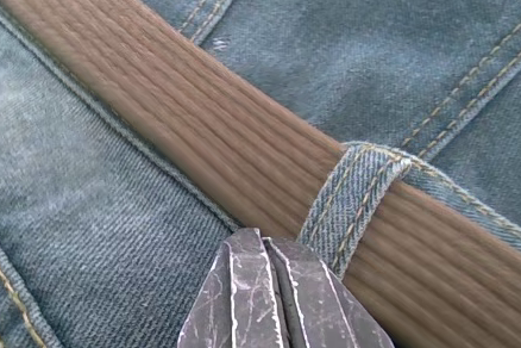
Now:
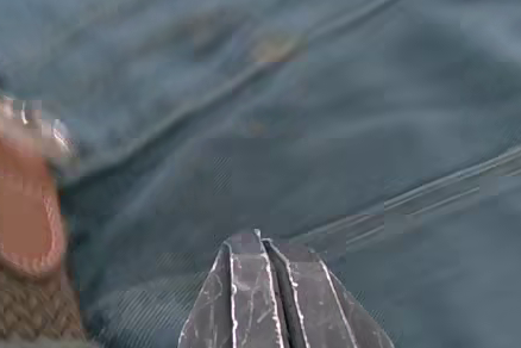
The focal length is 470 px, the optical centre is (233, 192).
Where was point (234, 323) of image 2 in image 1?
on the gripper
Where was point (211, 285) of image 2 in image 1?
on the gripper
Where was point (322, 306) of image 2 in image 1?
on the gripper
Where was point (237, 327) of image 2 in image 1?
on the gripper
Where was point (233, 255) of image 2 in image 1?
on the gripper
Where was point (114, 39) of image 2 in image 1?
out of view
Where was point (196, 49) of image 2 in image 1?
out of view
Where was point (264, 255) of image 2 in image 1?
on the gripper
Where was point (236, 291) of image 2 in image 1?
on the gripper
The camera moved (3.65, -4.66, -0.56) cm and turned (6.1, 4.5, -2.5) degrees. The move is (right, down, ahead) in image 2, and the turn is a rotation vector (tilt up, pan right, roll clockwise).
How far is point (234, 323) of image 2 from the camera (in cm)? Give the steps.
Same point in image 1: it moves with the camera, so can't triangulate
Depth by eye ≈ 6.5 cm
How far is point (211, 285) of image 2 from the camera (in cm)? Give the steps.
Same point in image 1: it moves with the camera, so can't triangulate
Depth by eye ≈ 7.5 cm
